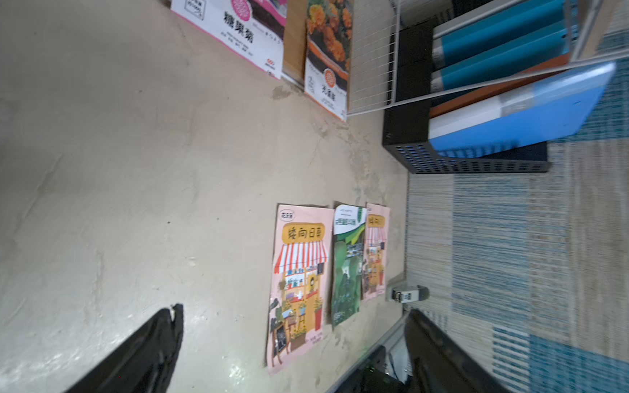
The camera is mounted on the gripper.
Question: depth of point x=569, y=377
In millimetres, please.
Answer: 564

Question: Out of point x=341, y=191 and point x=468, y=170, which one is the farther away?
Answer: point x=468, y=170

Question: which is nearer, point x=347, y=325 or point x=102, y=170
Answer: point x=102, y=170

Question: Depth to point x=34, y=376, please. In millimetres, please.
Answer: 123

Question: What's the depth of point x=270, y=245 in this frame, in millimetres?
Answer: 269

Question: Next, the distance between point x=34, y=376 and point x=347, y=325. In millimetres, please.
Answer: 381

